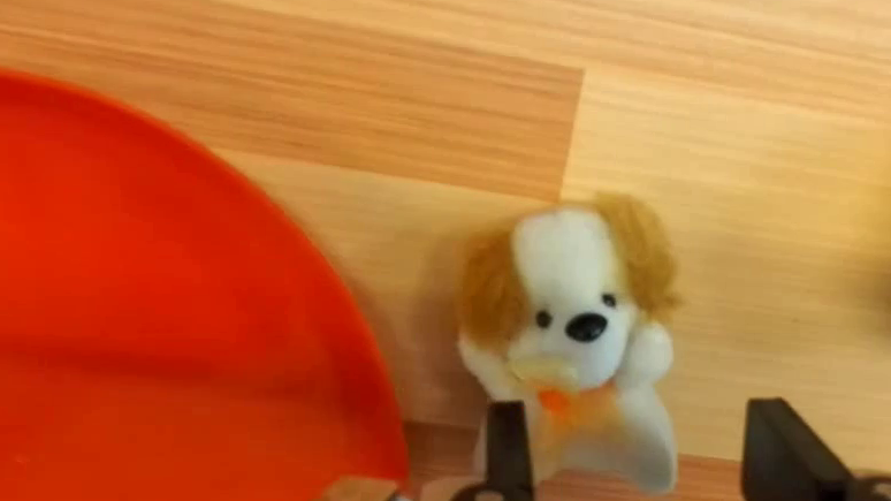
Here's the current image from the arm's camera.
Operator: need width of the doll seen at (563, 290)
Reply in plain English.
Robot: About 5.0 cm across.
Operator: How long would a straight line from the doll seen at (563, 290) to the wooden table seen at (782, 71) be? Reply in plain English.
Robot: 7.5 cm or so.
Operator: How much distance separates the camera from the orange-red plate seen at (55, 326)? Reply in plain English.
Robot: It's about 19.8 cm away.
